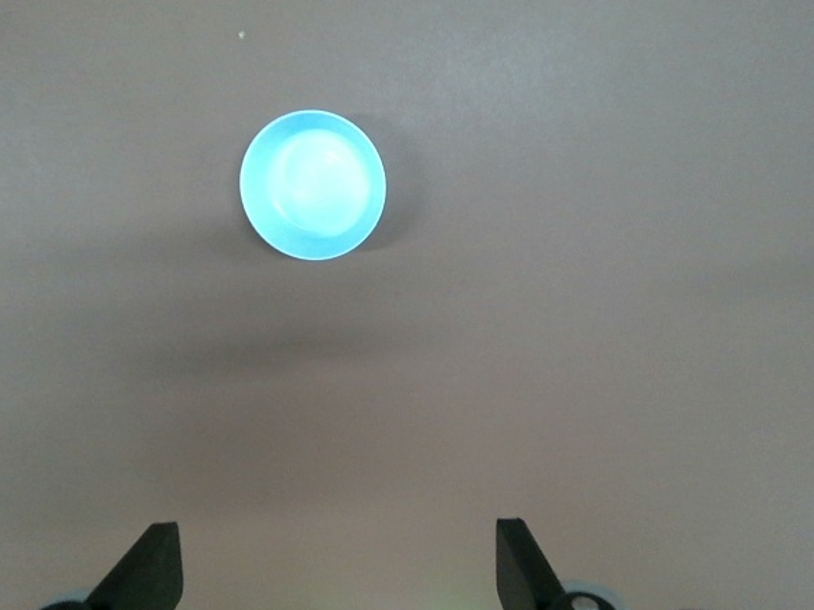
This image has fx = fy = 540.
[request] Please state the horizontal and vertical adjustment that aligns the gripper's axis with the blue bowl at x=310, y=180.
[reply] Left 0.042 metres, up 0.158 metres.
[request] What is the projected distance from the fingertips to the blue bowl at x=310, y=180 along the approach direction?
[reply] 0.330 metres.
